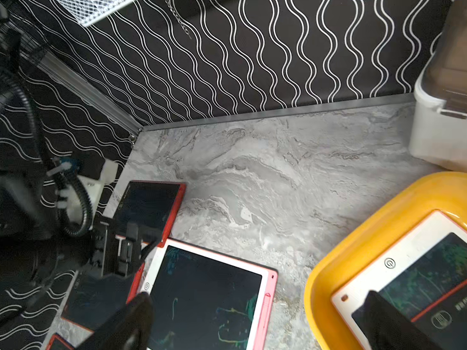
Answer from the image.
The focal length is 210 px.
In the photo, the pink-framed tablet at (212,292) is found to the left of the gripper.
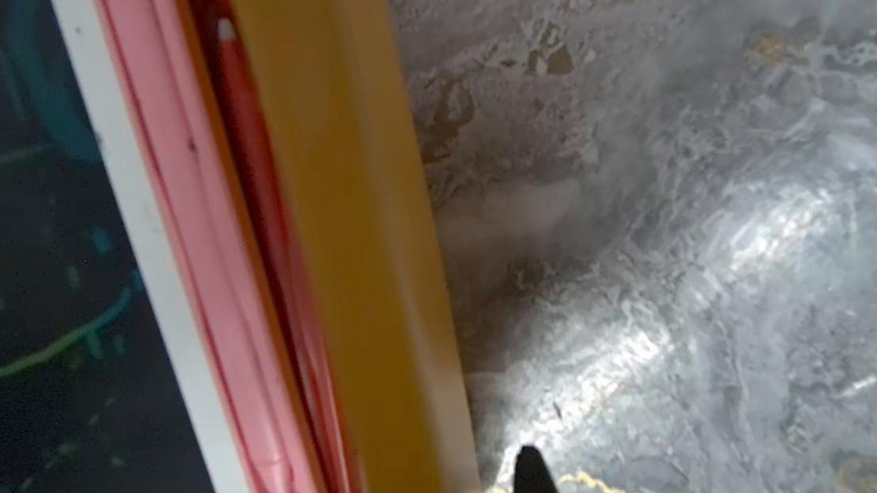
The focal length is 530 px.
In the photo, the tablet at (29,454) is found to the left of the gripper.
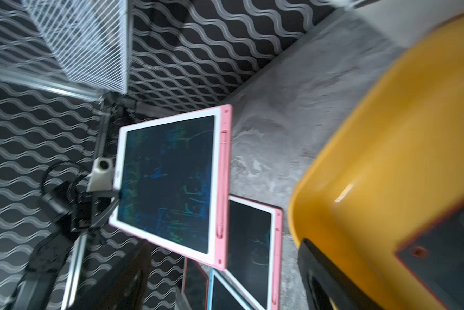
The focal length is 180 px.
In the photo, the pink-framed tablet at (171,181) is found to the left of the gripper.
